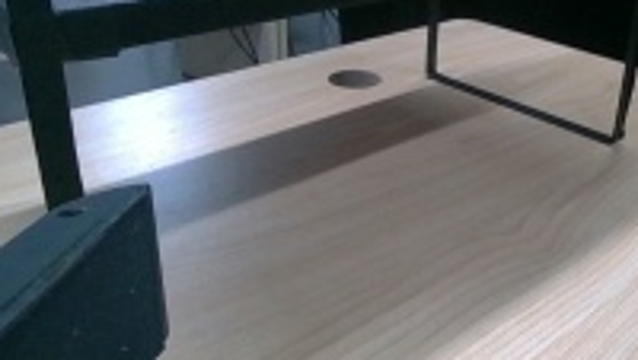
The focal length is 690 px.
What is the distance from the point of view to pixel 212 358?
0.35 m

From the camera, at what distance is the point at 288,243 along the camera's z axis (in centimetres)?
44.2

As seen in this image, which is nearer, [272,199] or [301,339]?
[301,339]

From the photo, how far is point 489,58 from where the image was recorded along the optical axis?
2.575ft

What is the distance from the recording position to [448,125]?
606mm

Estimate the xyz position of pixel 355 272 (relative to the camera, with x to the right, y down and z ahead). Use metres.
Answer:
(0.023, 0.054, 0.412)

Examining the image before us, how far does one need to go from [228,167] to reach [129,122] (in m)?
0.13

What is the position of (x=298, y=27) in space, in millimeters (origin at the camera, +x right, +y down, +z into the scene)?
(-55, -454, 2070)

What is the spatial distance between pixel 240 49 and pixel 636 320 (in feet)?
5.96

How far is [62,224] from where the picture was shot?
0.09m

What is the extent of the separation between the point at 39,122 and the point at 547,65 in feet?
2.07

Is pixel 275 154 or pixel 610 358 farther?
pixel 275 154

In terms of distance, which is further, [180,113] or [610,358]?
[180,113]

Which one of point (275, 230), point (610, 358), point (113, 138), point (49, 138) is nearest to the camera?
point (49, 138)

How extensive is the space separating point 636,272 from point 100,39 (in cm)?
32.4

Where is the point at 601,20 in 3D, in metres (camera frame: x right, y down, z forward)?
(0.586, -0.332, 1.370)

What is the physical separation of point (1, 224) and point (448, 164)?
12.25 inches

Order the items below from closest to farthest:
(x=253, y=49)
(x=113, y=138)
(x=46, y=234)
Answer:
(x=46, y=234)
(x=113, y=138)
(x=253, y=49)

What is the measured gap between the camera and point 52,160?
0.855ft

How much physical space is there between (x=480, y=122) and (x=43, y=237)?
0.56 m

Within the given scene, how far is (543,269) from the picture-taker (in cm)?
40.7

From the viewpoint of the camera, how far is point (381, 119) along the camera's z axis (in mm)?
622

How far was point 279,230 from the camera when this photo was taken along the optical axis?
0.46 m
